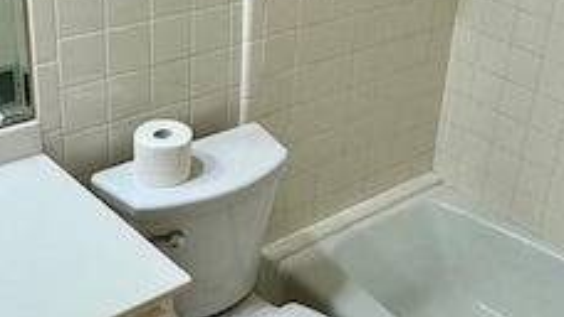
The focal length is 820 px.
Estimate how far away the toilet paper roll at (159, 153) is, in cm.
156.2
